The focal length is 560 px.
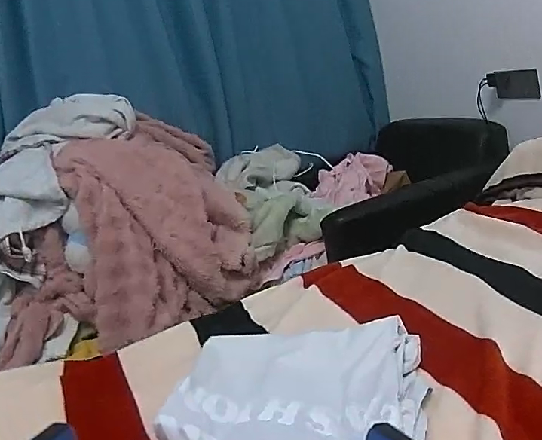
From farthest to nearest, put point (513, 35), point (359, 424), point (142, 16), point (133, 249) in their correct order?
point (142, 16) > point (513, 35) > point (133, 249) > point (359, 424)

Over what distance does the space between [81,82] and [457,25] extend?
48.20 inches

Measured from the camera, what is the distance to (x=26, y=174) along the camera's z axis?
1.277 metres

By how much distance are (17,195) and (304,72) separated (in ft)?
3.824

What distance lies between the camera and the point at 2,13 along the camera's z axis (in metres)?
1.534

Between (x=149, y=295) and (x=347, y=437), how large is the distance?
76.9cm

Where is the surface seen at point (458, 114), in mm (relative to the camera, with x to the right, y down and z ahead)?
(648, -378, 1843)

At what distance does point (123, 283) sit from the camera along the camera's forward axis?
1.179 m

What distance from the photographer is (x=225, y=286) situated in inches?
51.29

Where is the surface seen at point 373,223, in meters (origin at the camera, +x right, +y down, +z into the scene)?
(0.246, 0.005, 1.331)

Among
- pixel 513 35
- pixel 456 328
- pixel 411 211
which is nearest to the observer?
pixel 456 328

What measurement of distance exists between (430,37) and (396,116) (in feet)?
1.286

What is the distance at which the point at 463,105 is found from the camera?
5.917 feet

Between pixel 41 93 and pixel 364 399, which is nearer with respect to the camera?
pixel 364 399

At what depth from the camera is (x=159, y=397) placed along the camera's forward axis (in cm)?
65.8

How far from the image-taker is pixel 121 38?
5.678 ft

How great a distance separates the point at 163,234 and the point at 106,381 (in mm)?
593

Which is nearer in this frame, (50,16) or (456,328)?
(456,328)

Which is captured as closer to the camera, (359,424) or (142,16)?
(359,424)

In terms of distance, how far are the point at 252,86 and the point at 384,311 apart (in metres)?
1.336

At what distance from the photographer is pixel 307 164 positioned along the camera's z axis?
1878 mm

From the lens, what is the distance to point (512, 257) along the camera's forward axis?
0.848 metres

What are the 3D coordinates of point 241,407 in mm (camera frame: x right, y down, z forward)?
(-29, 191, 550)
